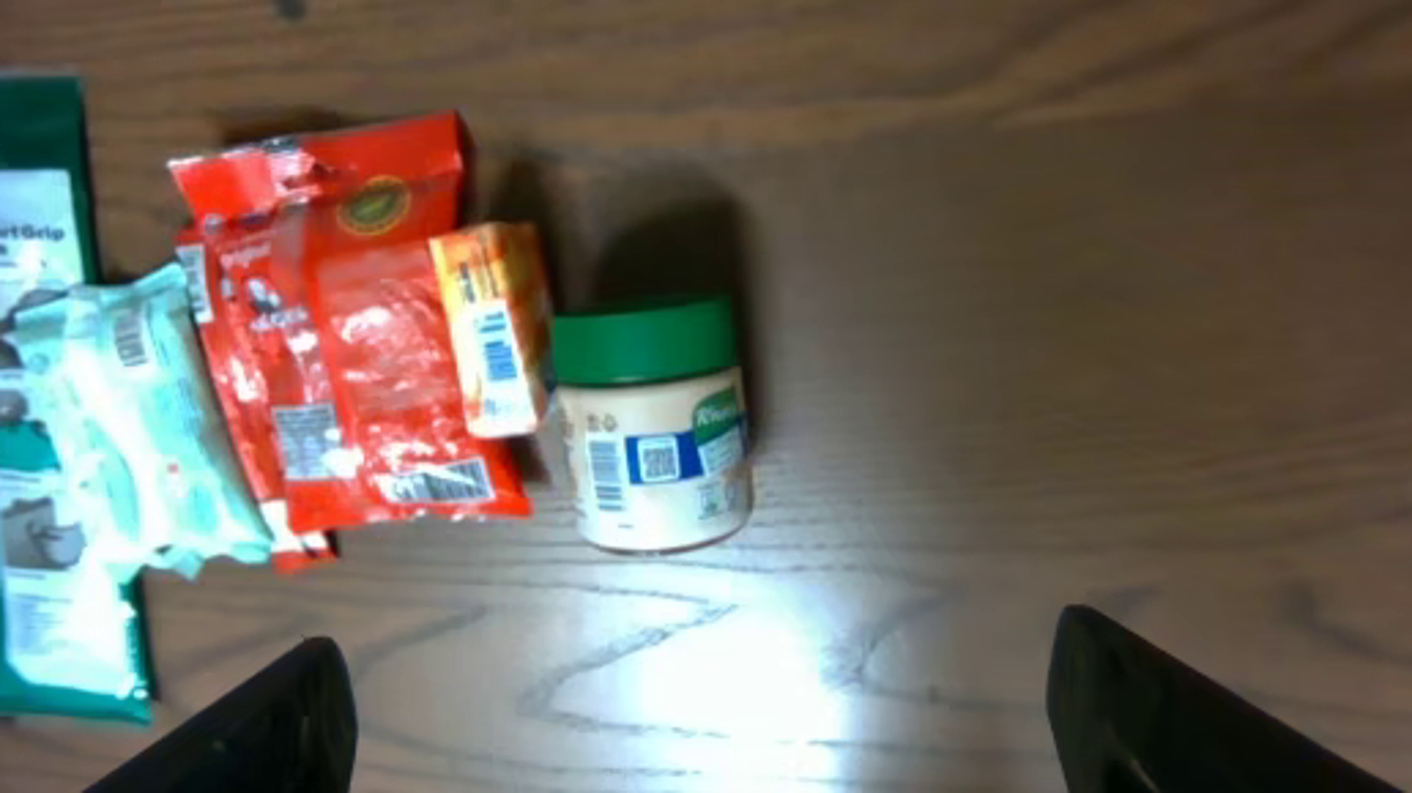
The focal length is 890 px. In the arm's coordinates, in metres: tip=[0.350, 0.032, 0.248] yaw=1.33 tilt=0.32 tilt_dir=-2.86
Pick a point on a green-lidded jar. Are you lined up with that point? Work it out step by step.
Green-lidded jar: pixel (647, 365)
Spot straight below the gripper: (788, 362)
Error right in the image ≈ -0.043 m
Error up in the image ≈ 0.007 m
Image right, in the arm's axes = (cos(yaw), sin(yaw)) = (cos(1.33), sin(1.33)) = (0.238, 0.971)
Image up, in the arm's axes = (-sin(yaw), cos(yaw)) = (-0.971, 0.238)
Move = error right · image right + error up · image up = -0.043 · (0.238, 0.971) + 0.007 · (-0.971, 0.238) = (-0.017, -0.040) m
Target = tip + move = (0.350, 0.032) + (-0.017, -0.040) = (0.333, -0.008) m
Length of the move = √((-0.017)² + (-0.040)²) = 0.043 m
Lined up (within 0.02 m)? 0.043 ≥ 0.02, so no
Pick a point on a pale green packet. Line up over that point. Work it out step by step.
Pale green packet: pixel (105, 340)
Spot straight below the gripper: (788, 362)
Error right in the image ≈ -0.280 m
Error up in the image ≈ 0.004 m
Image right, in the arm's axes = (cos(yaw), sin(yaw)) = (cos(1.33), sin(1.33)) = (0.238, 0.971)
Image up, in the arm's axes = (-sin(yaw), cos(yaw)) = (-0.971, 0.238)
Move = error right · image right + error up · image up = -0.280 · (0.238, 0.971) + 0.004 · (-0.971, 0.238) = (-0.071, -0.271) m
Target = tip + move = (0.350, 0.032) + (-0.071, -0.271) = (0.279, -0.239) m
Length of the move = √((-0.071)² + (-0.271)²) = 0.280 m
Lined up before moving (within 0.02 m)? 0.280 ≥ 0.02, so no
